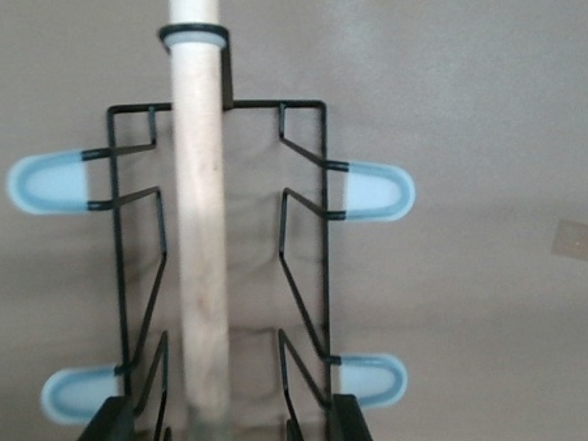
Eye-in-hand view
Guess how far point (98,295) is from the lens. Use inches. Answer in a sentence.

The range from the camera to point (98,295) is 12.4 inches.

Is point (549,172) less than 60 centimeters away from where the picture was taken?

Yes.

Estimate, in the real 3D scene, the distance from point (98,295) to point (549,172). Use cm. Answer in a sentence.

Measured point to point, point (98,295) and point (549,172) are 30.0 centimeters apart.

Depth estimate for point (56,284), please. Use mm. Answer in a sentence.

Point (56,284) appears at a camera distance of 311 millimeters.

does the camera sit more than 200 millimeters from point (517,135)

Yes.

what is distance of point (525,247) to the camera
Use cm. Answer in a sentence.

From the lens, point (525,247) is about 34.0 centimeters away.

